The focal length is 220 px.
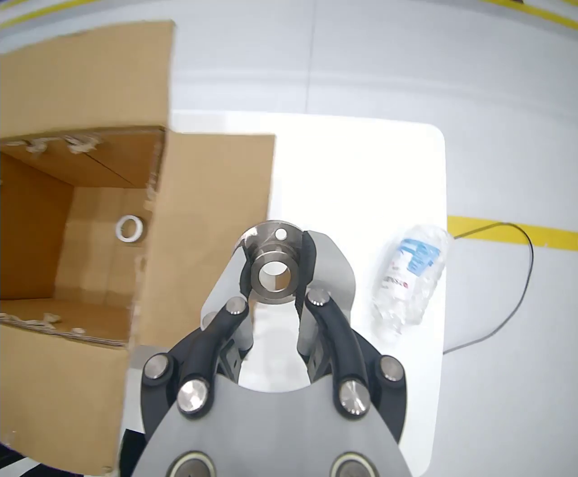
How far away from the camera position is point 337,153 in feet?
1.28

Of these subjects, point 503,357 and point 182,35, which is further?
point 182,35

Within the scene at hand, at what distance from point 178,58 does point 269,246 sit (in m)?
1.58

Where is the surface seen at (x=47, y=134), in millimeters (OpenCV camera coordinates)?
(-290, -138, 251)

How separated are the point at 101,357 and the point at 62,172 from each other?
0.33m

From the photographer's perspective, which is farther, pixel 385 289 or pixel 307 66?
pixel 307 66

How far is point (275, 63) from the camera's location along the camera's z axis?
3.678 feet

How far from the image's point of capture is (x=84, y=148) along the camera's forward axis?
0.27m

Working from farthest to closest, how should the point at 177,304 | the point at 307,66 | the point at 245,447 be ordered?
the point at 307,66
the point at 177,304
the point at 245,447

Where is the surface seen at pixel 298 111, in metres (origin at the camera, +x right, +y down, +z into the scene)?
(0.082, -0.646, 1.053)

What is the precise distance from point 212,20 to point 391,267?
68.72 inches

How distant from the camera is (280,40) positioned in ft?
3.76

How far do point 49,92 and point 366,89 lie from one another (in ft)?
4.03

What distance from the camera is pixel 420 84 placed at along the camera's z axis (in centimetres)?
103.4

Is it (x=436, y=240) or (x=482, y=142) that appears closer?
(x=436, y=240)

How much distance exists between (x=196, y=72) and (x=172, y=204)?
52.69 inches

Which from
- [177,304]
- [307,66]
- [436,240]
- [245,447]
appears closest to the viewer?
[245,447]

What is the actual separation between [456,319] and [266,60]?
5.034ft

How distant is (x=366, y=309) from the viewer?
0.35 metres

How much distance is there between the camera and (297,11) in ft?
3.87

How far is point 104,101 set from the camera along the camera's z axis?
0.23m

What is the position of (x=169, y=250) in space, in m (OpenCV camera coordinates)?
(-0.109, 0.007, 0.215)

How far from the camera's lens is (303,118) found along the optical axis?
40.5 cm
